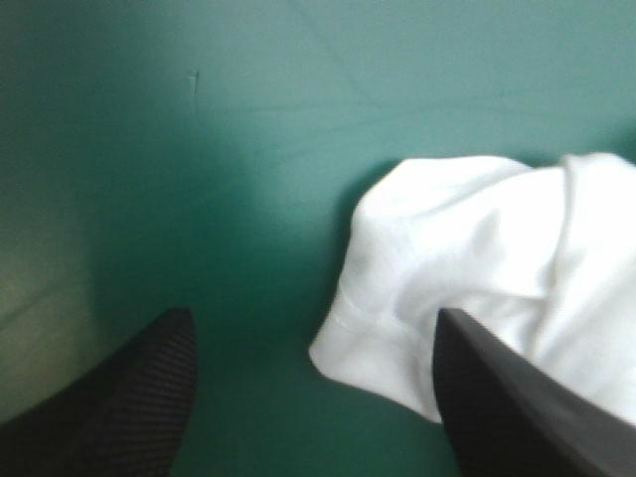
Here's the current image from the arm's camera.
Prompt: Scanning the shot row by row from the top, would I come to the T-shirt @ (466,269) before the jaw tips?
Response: Yes.

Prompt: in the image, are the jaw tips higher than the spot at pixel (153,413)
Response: Yes.

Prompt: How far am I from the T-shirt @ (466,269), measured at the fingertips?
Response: 5.0 centimetres.

